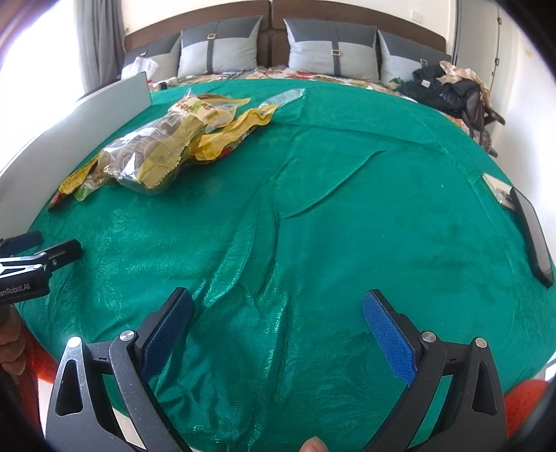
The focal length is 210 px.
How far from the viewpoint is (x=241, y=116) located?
0.234 metres

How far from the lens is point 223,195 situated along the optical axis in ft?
0.555

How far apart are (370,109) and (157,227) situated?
1.324 feet

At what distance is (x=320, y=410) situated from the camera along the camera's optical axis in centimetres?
7.4

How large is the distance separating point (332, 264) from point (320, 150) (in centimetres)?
13.8

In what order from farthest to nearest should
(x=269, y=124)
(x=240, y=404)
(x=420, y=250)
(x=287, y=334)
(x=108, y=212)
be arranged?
(x=269, y=124), (x=108, y=212), (x=420, y=250), (x=287, y=334), (x=240, y=404)

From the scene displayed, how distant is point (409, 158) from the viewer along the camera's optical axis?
21.6 cm

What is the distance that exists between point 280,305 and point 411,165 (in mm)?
215

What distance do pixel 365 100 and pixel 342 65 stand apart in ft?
2.851

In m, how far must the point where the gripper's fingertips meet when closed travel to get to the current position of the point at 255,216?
0.054

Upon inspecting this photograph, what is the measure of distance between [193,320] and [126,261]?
0.234 ft

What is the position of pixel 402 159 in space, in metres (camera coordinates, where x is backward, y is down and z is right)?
(-0.213, -0.084, 0.151)

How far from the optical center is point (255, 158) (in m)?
0.205

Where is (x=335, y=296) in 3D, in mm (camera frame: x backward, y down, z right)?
(-114, 37, 34)

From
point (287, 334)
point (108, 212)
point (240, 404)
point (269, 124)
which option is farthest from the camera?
point (269, 124)

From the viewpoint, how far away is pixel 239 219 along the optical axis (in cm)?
15.1

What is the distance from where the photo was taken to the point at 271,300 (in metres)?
0.113

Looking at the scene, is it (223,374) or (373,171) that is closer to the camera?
(223,374)

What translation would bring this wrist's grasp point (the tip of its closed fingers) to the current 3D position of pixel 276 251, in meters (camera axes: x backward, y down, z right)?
(-0.005, -0.023, 0.000)

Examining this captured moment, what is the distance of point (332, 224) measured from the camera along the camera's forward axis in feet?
0.486

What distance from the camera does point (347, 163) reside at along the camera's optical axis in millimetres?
199

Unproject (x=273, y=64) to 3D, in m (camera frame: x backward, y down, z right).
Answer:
(-1.093, -1.076, -0.012)

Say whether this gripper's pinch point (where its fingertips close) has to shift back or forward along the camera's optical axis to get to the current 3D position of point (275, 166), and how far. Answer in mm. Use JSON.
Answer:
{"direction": "forward", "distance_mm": 66}

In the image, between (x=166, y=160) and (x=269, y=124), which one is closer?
(x=166, y=160)

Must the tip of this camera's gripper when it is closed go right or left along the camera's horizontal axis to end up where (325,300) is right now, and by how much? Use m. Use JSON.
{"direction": "right", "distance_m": 0.027}

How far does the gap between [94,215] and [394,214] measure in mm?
278

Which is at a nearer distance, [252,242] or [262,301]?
[262,301]
